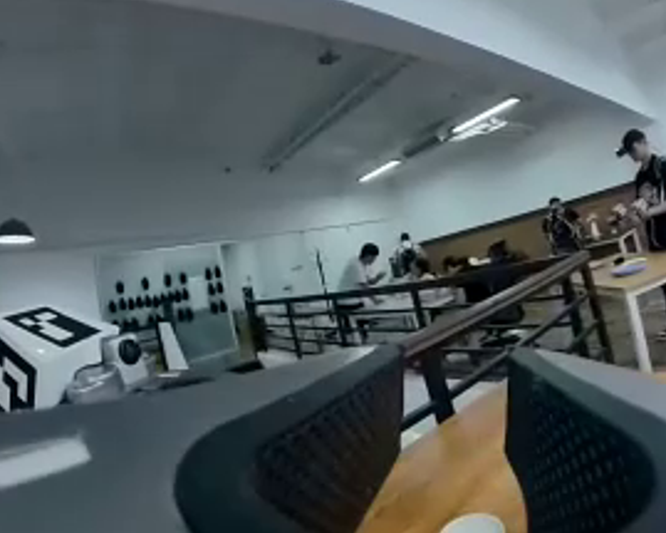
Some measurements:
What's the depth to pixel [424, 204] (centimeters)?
721.1 centimeters

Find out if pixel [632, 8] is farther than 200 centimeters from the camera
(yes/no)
yes

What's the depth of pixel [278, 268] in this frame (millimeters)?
6985 millimeters

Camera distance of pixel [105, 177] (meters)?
5.851 meters

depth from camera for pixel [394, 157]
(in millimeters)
6673 millimeters

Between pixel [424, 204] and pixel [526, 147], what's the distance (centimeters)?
238.1 centimeters

